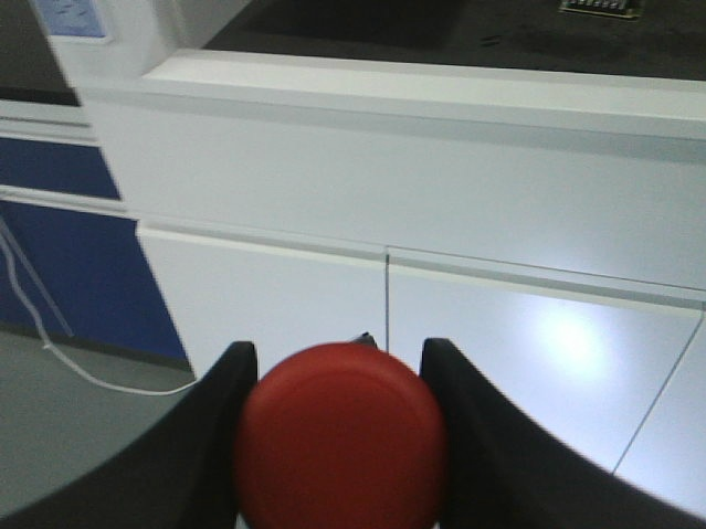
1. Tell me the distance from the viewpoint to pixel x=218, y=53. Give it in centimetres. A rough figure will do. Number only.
60
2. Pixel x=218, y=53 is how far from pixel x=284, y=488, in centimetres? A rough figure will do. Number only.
59
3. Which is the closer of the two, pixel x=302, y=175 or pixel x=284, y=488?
pixel x=284, y=488
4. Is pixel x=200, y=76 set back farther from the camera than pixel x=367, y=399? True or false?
true
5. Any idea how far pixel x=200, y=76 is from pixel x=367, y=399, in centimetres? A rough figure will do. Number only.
55
